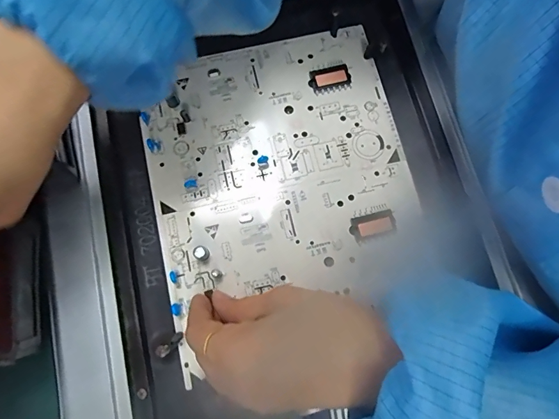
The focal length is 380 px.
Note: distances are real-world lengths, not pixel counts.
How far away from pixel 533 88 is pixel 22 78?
10.26 inches

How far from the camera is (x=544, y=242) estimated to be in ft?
0.73

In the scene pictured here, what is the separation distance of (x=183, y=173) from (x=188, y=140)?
28 mm

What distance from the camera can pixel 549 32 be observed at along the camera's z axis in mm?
185

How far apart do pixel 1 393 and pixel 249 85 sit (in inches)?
11.62

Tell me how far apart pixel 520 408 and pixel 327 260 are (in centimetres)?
14.8

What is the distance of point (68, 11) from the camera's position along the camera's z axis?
16.5 cm

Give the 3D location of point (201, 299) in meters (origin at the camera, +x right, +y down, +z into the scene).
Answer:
(-0.052, 0.060, 0.250)

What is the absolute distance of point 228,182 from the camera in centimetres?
30.5

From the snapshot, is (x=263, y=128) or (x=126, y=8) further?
(x=263, y=128)

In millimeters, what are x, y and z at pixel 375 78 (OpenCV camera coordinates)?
(83, -114, 326)

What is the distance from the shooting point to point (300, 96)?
12.67 inches

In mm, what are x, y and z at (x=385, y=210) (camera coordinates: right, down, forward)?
(84, 1, 297)

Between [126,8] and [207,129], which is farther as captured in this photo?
[207,129]

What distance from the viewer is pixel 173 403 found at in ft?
0.86

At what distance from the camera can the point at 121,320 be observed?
281 millimetres

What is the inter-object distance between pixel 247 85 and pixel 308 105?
56 mm

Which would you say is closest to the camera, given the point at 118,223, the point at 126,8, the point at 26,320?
the point at 126,8

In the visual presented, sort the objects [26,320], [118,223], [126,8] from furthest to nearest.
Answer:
[118,223], [26,320], [126,8]

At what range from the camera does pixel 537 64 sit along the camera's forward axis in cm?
19.5

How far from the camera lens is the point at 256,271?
0.950ft

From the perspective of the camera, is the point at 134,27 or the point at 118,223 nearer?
the point at 134,27

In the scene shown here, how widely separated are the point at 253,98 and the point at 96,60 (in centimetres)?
15.9
